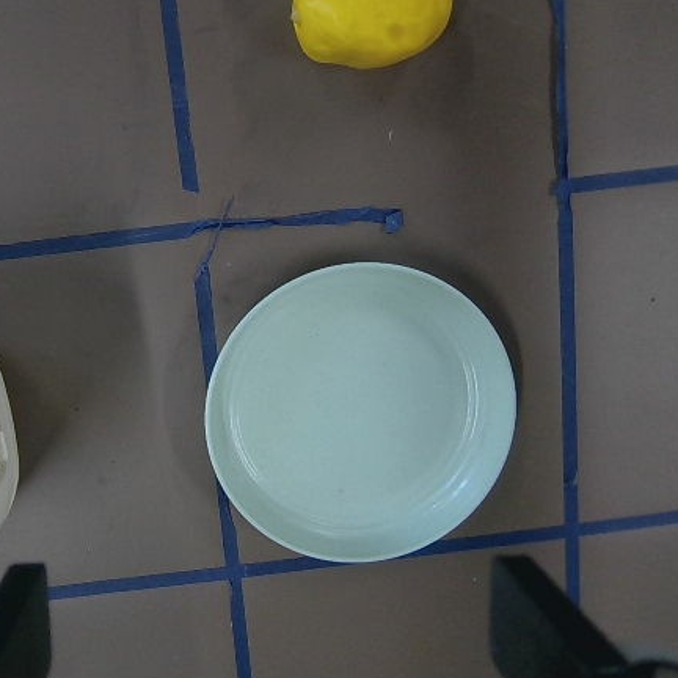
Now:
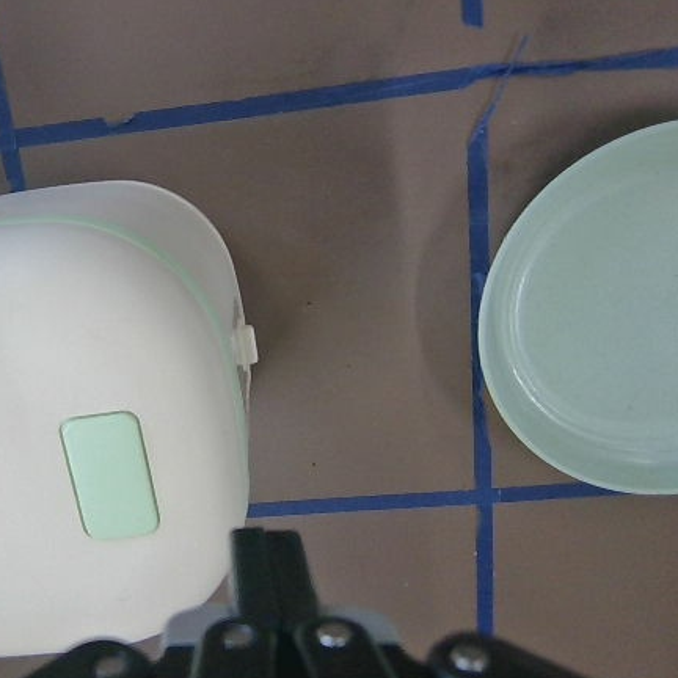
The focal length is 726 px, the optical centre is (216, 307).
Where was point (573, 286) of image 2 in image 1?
[283, 392]
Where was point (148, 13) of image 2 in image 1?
out of view
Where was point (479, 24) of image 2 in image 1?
[196, 190]
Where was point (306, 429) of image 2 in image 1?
[80, 518]
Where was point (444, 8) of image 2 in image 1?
[168, 178]
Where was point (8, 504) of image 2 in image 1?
out of view
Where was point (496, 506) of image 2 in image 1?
[244, 580]
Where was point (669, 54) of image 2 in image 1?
[338, 214]
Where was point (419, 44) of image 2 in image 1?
[151, 204]
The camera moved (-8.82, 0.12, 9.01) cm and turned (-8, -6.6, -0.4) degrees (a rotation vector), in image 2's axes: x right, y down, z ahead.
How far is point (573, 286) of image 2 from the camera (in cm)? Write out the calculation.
Match in image 1: (283, 392)
Lens distortion: small
Corrected for the turn = (283, 392) rotated by (8, 6.6, 0.4) degrees = (368, 291)
Shift in x = 368 - 573 = -205 px
Pixels from centre = 368 - 216 = 152 px
Depth = (focal length * move right - pixels from centre * move ahead) / shift = (726 * (-8.82) - 152 * 9.01) / (-205) = (-6403.32 - 1369.52) / (-205) = -7772.84 / (-205) = 37.9 cm
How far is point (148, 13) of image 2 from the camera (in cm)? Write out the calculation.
Match in image 1: out of view, so can't triangulate
Depth by eye: about 36.3 cm
